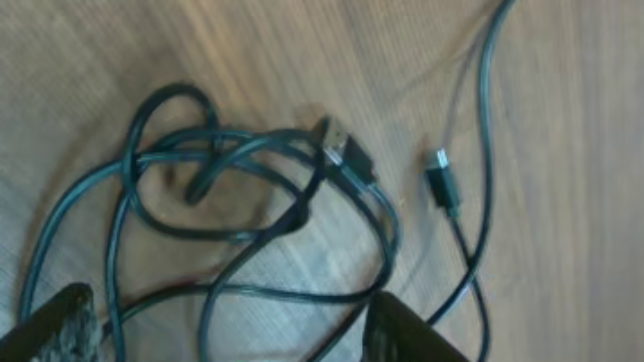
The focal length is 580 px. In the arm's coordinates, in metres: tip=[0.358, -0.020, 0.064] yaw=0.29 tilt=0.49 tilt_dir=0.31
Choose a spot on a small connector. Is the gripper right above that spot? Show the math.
Small connector: pixel (438, 171)
Going straight down, the gripper lands at: (98, 124)
Offset right in the picture ≈ 0.132 m
Offset up in the picture ≈ -0.049 m
Picture right, in the arm's axes = (cos(yaw), sin(yaw)) = (cos(0.29), sin(0.29)) = (0.958, 0.286)
Picture up, in the arm's axes = (-sin(yaw), cos(yaw)) = (-0.286, 0.958)
Move = offset right · picture right + offset up · picture up = 0.132 · (0.958, 0.286) + (-0.049) · (-0.286, 0.958) = (0.140, -0.009) m
Goal = tip + move = (0.358, -0.020) + (0.140, -0.009) = (0.498, -0.029) m
Distance to move = √(0.140² + (-0.009)²) = 0.140 m
Lined up (within 0.02 m)? 0.140 ≥ 0.02, so no
